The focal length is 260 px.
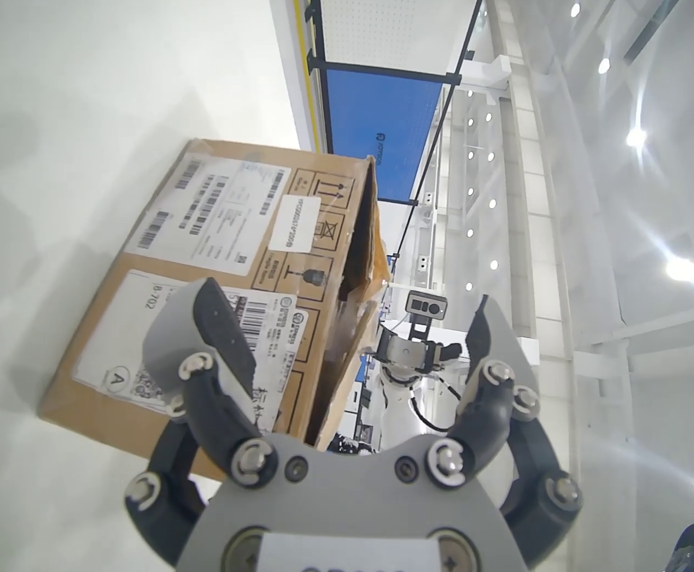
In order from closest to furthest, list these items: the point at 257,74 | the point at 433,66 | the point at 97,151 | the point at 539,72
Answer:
the point at 97,151
the point at 257,74
the point at 433,66
the point at 539,72

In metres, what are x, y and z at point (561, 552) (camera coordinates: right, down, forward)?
(4.538, 5.675, 4.725)

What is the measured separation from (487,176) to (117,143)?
29.276 feet

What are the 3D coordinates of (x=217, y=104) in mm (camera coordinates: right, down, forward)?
(-130, -181, 254)

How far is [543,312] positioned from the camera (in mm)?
5844

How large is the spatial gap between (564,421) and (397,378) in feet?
24.18

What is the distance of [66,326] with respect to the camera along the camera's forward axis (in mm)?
158

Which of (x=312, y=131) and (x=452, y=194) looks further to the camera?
(x=452, y=194)

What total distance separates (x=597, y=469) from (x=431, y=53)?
7252 millimetres

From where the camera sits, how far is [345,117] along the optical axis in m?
2.35

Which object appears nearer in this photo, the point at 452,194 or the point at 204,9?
the point at 204,9

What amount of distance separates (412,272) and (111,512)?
7.62 meters

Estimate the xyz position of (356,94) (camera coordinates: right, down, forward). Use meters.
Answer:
(0.074, -1.609, 2.142)

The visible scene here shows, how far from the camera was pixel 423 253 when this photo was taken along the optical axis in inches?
296.00

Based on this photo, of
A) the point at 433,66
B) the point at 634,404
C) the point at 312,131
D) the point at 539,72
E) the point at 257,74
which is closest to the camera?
the point at 257,74

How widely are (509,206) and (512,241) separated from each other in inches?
39.69

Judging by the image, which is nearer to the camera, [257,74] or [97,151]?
[97,151]

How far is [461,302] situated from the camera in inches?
294.84

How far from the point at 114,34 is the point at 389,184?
3.07m

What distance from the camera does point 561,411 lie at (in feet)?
17.67

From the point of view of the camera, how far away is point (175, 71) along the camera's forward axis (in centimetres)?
19.7

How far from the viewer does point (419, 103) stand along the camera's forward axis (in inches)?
82.52

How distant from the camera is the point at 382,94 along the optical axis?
2097mm
